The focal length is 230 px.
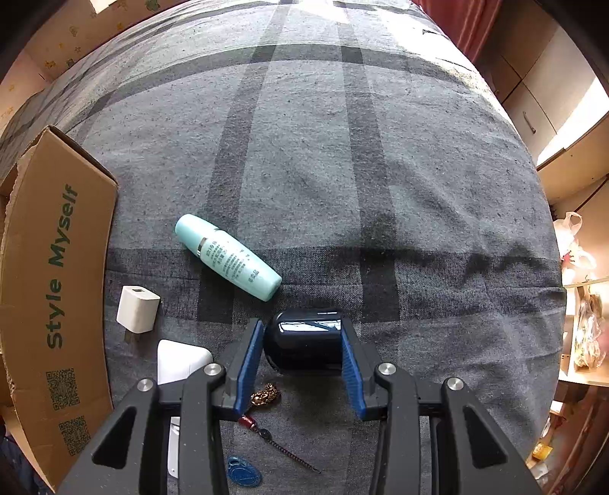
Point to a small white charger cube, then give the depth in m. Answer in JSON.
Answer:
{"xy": [138, 309], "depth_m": 0.138}

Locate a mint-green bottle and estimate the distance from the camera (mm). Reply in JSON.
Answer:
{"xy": [228, 257], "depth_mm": 142}

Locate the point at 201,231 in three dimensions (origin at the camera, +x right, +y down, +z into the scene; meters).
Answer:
(-0.066, -0.022, 0.147)

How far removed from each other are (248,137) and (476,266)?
221 millimetres

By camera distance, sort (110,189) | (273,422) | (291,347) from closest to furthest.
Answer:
1. (291,347)
2. (273,422)
3. (110,189)

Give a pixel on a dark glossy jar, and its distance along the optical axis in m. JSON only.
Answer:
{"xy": [305, 339], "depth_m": 0.110}

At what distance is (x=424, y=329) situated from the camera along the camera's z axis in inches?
5.62

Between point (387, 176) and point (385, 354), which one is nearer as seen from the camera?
point (385, 354)

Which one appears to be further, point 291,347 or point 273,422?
point 273,422

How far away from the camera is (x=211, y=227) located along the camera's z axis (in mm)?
152

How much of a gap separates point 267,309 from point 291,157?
0.390 ft

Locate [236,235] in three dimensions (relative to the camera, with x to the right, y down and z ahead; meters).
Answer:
(-0.046, -0.021, 0.165)

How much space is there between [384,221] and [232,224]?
111 mm

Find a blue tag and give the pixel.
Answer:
(244, 472)

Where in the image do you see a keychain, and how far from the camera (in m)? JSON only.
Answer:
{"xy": [267, 396], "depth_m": 0.142}

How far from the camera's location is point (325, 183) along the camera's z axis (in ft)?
0.553

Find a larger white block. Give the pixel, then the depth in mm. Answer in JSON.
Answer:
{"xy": [183, 362], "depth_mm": 141}

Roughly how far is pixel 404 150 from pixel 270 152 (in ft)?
0.382

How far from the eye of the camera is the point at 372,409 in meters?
0.061

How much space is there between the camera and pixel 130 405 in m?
0.050

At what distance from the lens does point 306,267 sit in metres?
0.156

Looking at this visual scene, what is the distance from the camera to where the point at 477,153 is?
0.556 feet

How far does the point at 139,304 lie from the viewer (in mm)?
139
